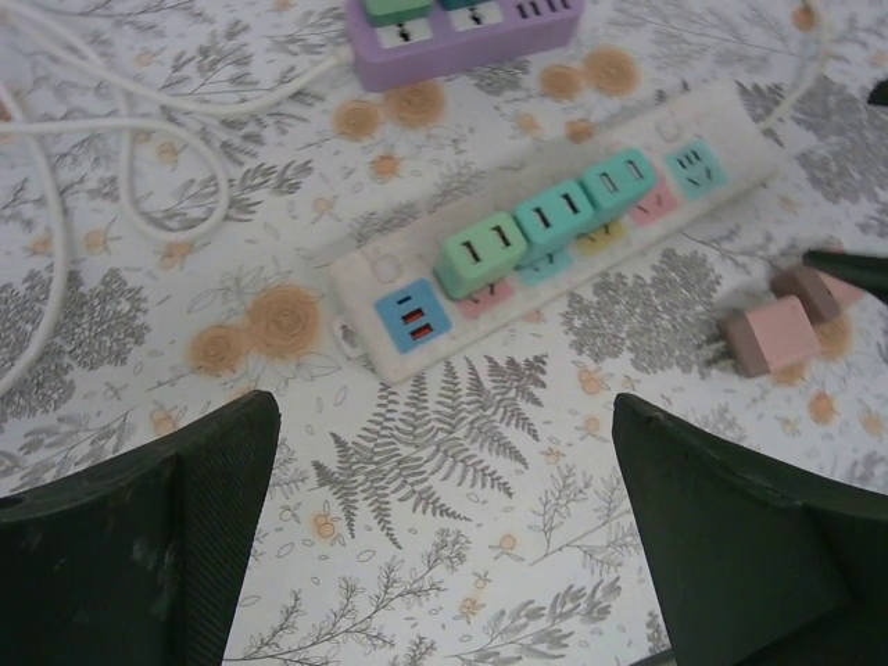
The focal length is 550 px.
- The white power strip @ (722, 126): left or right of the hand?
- Confirmed: right.
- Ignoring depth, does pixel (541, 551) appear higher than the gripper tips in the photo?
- No.
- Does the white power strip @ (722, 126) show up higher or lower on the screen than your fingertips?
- In the image, the white power strip @ (722, 126) appears higher than the fingertips.
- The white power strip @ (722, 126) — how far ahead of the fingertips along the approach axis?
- 10 in more.
